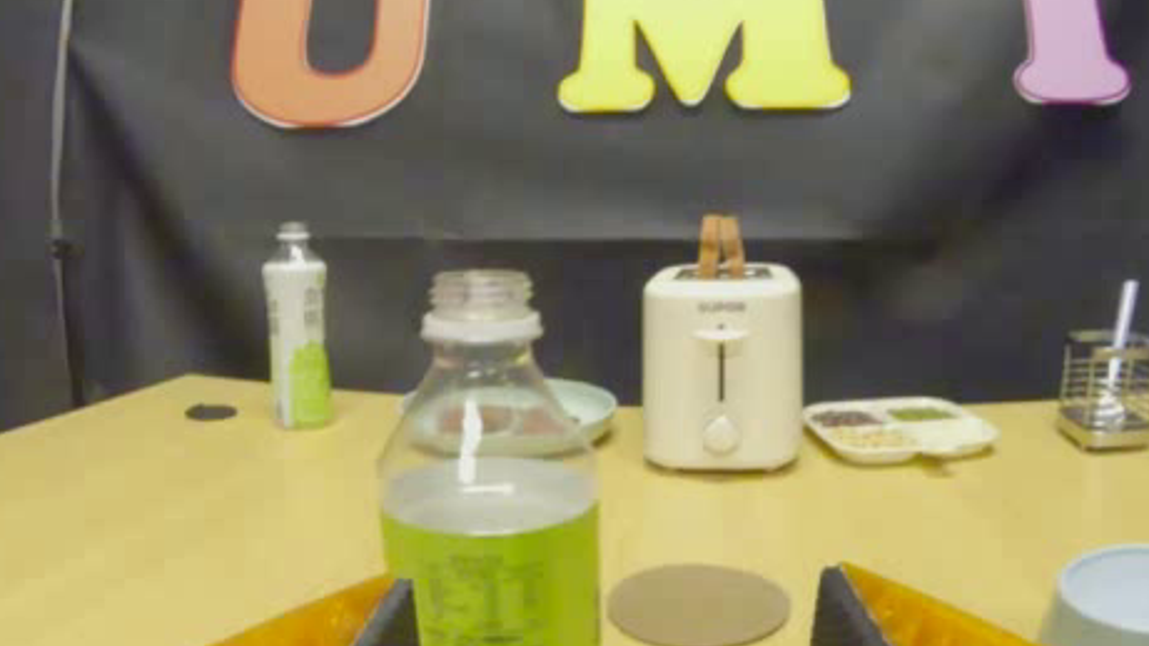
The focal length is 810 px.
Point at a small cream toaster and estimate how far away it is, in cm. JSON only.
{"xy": [719, 397], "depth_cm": 60.8}
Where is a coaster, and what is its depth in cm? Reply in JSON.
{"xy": [686, 604], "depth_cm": 36.7}
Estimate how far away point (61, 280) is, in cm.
94.2
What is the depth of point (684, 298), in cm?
61.8
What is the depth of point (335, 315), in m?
0.929
